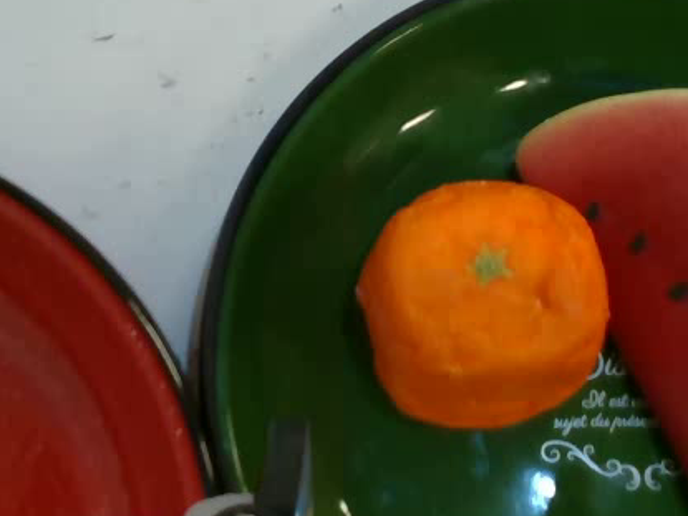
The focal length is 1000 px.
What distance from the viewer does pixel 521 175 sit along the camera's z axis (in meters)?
0.290

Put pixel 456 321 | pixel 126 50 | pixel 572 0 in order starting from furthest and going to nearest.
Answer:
pixel 126 50, pixel 572 0, pixel 456 321

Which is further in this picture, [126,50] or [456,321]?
[126,50]

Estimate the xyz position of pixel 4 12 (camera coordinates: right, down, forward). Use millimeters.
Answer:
(-105, -76, 313)

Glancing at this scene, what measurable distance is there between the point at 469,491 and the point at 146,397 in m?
0.091

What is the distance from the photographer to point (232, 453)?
24.5 centimetres

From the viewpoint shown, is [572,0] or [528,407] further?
[572,0]

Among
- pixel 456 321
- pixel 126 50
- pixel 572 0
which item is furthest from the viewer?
pixel 126 50

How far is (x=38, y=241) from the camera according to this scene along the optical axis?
0.255 metres

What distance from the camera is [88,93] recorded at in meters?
0.306

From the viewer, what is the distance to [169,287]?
0.289 m

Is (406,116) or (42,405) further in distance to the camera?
(406,116)

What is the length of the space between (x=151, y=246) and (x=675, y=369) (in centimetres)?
14.9

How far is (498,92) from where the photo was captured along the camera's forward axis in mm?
298

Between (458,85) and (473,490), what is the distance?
0.380ft

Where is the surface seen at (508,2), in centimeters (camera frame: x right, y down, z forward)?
(4.6, -7.2, 28.5)

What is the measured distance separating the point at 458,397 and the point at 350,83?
91 mm

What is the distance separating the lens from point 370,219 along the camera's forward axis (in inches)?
11.39

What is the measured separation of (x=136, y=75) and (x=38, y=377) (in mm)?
97

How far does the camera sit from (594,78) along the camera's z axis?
30.0 cm

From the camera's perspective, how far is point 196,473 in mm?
240

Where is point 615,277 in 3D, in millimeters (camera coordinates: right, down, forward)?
(73, 5, 271)

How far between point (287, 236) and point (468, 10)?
0.268 ft
